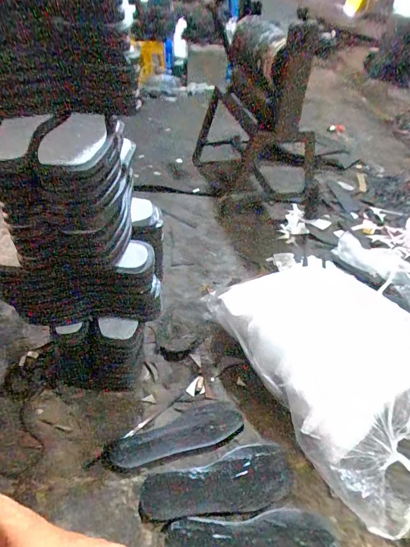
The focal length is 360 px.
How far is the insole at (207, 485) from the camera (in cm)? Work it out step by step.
Edge pixels: (140, 514), (288, 466)
Real span ≈ 23.4 cm
Apparent span = √((288 - 140)² + (514 - 466)²) = 156 px
Depth = focal length · real span / apparent span = 360 · 23.4 / 156 = 54.0 cm
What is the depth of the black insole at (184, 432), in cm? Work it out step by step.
Edge pixels: (112, 464), (240, 413)
Real span ≈ 23.7 cm
Apparent span = √((240 - 112)² + (464 - 413)²) = 138 px
Depth = focal length · real span / apparent span = 360 · 23.7 / 138 = 61.8 cm
